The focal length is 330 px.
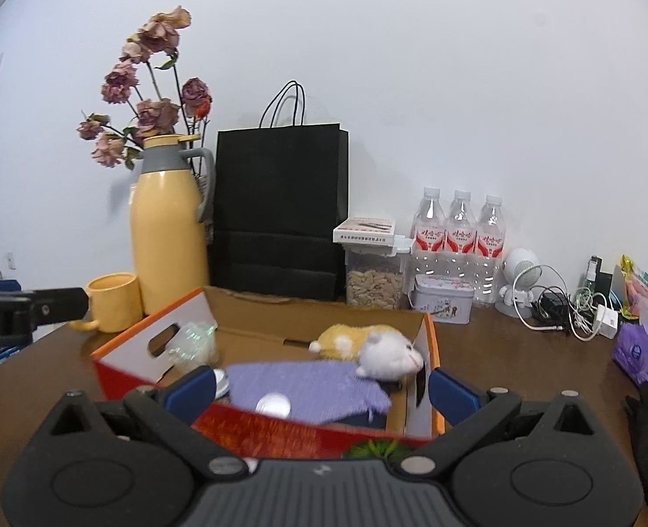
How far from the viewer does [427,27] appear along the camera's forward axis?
0.528 m

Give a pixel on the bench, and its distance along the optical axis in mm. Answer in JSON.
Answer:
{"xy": [521, 362], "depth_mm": 405}

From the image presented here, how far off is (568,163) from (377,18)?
501 millimetres

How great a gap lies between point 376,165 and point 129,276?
1.683 feet

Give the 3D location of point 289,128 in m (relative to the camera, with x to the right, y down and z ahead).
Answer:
(-0.061, -0.244, 0.551)

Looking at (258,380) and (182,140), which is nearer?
(258,380)

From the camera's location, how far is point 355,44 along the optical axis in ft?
1.882

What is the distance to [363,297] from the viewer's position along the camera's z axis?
1.869ft

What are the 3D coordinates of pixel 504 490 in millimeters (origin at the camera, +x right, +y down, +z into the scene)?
(32, 39, 41)

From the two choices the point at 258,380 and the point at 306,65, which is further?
the point at 306,65

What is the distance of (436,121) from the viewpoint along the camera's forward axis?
58.2 cm

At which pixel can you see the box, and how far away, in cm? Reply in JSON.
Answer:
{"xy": [431, 327], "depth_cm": 35.6}

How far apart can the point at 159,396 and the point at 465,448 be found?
8.9 cm

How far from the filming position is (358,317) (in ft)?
1.376

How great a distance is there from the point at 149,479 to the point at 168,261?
511 mm

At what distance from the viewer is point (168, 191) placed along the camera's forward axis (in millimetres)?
486

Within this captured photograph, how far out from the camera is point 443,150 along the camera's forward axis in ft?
1.949

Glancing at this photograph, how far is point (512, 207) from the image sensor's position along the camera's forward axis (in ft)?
1.921

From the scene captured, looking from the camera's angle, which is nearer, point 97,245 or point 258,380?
point 258,380
